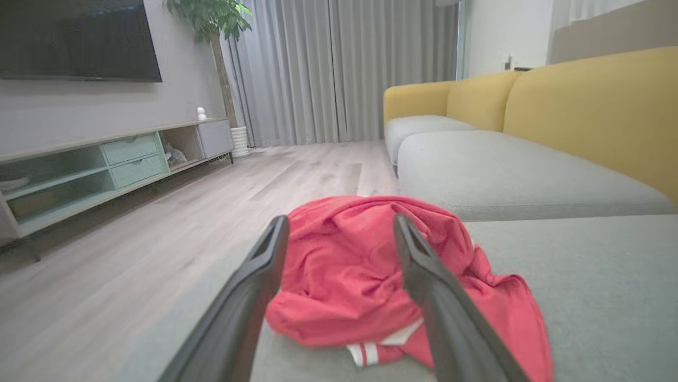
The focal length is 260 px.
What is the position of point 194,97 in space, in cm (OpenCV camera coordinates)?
(-155.1, -113.6, 274.5)

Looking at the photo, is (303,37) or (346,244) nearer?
(346,244)

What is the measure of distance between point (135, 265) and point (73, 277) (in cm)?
24.5

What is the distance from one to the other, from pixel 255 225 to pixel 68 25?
1748 millimetres

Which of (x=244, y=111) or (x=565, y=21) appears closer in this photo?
(x=565, y=21)

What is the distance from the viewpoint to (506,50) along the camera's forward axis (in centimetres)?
195.9

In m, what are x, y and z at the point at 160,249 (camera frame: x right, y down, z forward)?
(-0.845, 0.218, 1.210)

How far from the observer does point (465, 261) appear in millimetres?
272

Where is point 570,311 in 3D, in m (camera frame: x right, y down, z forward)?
(0.218, 0.102, 0.234)

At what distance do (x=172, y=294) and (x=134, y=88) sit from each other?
201.4cm

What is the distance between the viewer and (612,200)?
1.796ft

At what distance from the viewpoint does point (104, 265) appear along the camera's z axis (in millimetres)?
1114

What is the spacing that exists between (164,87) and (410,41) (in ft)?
9.10

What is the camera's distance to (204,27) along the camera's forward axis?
8.734 ft

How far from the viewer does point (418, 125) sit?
189.9 centimetres

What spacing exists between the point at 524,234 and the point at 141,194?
2512 millimetres

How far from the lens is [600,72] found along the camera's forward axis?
0.83 m

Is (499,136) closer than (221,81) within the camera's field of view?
Yes

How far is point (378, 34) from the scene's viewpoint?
3.15 meters

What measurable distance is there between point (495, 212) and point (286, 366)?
55.2 cm

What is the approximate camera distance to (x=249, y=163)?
111.41 inches

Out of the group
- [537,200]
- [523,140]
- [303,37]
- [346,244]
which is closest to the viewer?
[346,244]

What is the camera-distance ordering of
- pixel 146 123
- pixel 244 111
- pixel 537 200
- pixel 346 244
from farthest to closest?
pixel 244 111, pixel 146 123, pixel 537 200, pixel 346 244
